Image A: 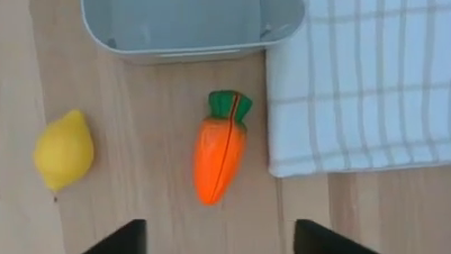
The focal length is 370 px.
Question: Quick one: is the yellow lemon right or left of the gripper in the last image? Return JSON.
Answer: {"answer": "left"}

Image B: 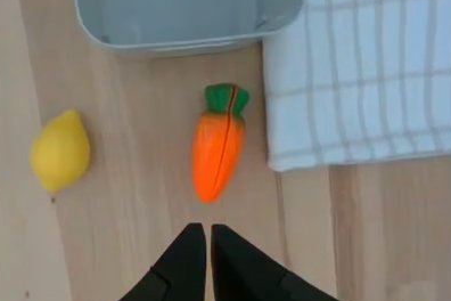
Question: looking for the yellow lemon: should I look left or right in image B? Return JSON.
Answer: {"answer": "left"}

